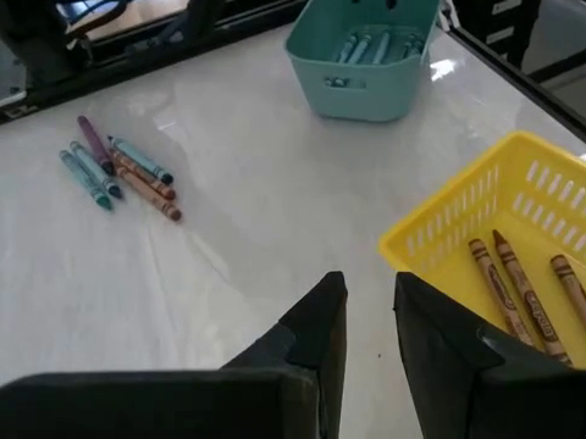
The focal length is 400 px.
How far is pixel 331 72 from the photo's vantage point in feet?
0.949

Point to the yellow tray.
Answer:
[475,209]

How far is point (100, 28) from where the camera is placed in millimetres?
474

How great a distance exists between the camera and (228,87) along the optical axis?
40.1 centimetres

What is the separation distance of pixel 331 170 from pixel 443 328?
24.3cm

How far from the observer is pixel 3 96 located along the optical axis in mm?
416

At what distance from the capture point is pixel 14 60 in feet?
1.494

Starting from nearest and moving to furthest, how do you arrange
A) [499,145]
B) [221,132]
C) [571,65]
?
[499,145], [221,132], [571,65]

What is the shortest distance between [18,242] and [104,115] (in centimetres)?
15.2

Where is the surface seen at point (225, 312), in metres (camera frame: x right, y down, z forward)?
(-0.041, 0.058, 0.248)

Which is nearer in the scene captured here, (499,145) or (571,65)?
(499,145)

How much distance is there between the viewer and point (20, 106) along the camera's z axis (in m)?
0.423

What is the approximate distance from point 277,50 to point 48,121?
0.799 feet

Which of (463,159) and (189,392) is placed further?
(463,159)

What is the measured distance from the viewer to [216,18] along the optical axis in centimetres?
43.3

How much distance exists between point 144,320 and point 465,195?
0.682ft

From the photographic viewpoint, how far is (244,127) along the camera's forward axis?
1.170 ft

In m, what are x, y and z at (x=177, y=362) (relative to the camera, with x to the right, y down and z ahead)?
(-0.066, 0.083, 0.234)
